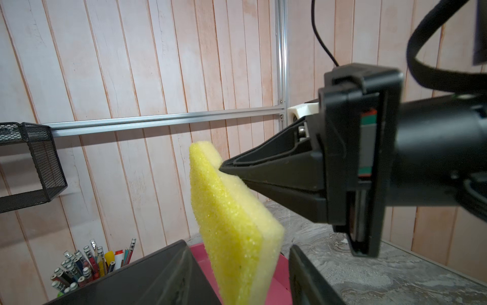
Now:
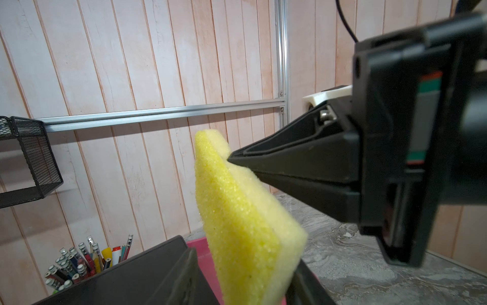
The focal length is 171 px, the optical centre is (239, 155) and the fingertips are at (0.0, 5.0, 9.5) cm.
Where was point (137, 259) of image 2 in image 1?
[139, 263]
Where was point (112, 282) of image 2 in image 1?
[114, 285]
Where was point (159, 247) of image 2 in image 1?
[161, 252]
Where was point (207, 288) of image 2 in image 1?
[209, 290]
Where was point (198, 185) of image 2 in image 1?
[194, 192]
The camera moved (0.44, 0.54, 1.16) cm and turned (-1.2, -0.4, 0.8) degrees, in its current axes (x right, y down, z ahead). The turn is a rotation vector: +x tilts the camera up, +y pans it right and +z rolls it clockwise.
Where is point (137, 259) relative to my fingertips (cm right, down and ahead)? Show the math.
Match in image 1: (139, 263)
Lens distortion: small
Corrected for the turn = (139, 263) rotated by (1.2, 0.4, -0.8) degrees = (143, 259)
Parallax in x = 143 - 137 = 6 px, too small to triangulate
Depth by eye ≈ 22.4 cm
Right of the camera ≈ -13.4 cm
Down from the camera ≈ 12.7 cm
Offset = (right, down, depth) - fingertips = (-13.4, 12.7, 22.4) - (0.0, 5.0, 9.5) = (-13.4, 7.7, 12.9) cm
Would closing now pinch that exact spot? no
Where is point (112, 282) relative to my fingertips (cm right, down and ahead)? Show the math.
Match in image 1: (114, 285)
Lens distortion: small
Corrected for the turn = (114, 285) rotated by (1.2, 0.4, -0.8) degrees = (119, 280)
Parallax in x = 119 - 112 = 7 px, too small to triangulate
Depth by eye ≈ 19.4 cm
Right of the camera ≈ -14.4 cm
Down from the camera ≈ 13.5 cm
Offset = (right, down, depth) - fingertips = (-14.4, 13.5, 19.4) - (0.0, 5.0, 9.5) = (-14.4, 8.5, 9.9) cm
Would closing now pinch that exact spot? no
